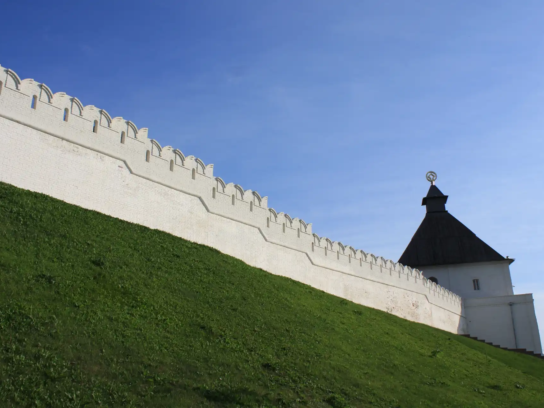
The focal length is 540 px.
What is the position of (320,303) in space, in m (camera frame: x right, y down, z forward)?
(1.74, 3.58, 19.42)

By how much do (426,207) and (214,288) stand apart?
3098 centimetres

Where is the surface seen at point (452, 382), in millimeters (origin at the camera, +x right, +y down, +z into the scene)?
(5158, 5108, 15356)

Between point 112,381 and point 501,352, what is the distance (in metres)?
22.5

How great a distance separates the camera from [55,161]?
15162 mm

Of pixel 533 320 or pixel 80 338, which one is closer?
pixel 80 338

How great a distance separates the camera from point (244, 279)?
56.1 ft

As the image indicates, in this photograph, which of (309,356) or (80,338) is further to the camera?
(309,356)

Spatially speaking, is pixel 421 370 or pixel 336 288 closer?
pixel 421 370

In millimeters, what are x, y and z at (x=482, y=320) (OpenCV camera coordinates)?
(13313, 7406, 34027)

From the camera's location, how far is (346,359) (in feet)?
45.9

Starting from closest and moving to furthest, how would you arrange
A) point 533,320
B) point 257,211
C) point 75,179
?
point 75,179
point 257,211
point 533,320

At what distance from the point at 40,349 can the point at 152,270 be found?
5.51 m

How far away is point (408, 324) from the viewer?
2318 cm

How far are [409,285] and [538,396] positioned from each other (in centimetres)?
1247

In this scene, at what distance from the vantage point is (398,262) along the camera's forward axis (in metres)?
39.6

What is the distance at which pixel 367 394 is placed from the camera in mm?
11933

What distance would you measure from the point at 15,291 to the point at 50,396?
9.58 ft

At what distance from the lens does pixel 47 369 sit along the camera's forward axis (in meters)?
8.10

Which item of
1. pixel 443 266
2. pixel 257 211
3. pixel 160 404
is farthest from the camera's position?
pixel 443 266

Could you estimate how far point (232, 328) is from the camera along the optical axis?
41.8 feet

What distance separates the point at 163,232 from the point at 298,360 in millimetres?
6863

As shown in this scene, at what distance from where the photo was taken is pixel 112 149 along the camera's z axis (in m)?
16.8
